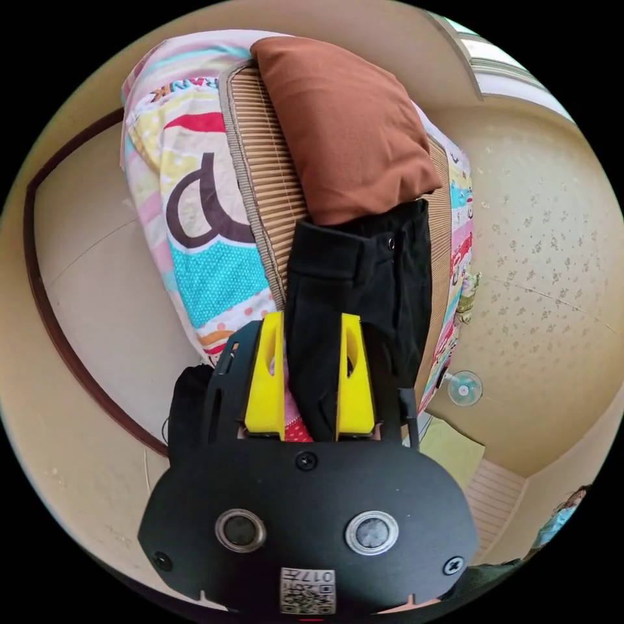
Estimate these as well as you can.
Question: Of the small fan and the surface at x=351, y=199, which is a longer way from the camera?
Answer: the small fan

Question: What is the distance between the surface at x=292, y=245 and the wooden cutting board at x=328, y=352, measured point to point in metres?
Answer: not in the image

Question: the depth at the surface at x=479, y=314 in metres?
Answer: roughly 1.2 meters

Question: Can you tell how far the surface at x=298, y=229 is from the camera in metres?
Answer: roughly 0.2 meters

